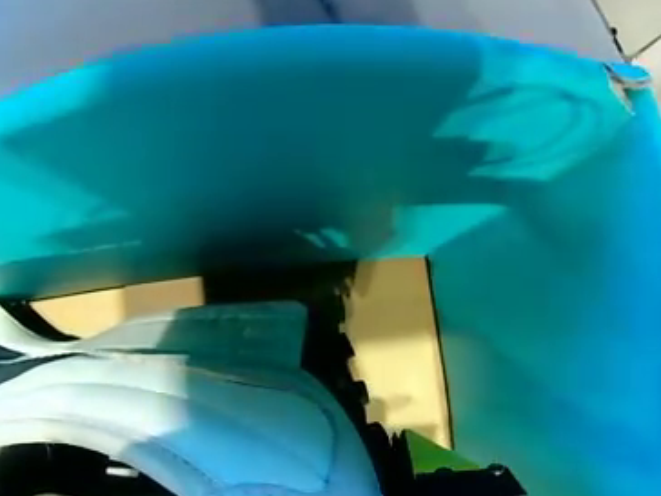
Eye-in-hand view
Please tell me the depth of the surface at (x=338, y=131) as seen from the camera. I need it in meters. Looks like 0.065 m.
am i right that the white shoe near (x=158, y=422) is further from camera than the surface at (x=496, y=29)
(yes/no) no
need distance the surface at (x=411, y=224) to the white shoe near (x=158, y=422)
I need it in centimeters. ~9.6 cm
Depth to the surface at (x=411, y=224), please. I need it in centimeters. It's about 12.6 cm away.
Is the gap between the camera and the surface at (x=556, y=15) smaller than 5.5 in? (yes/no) no
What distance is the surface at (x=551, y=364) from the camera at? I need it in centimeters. I'd say 8.8 cm.
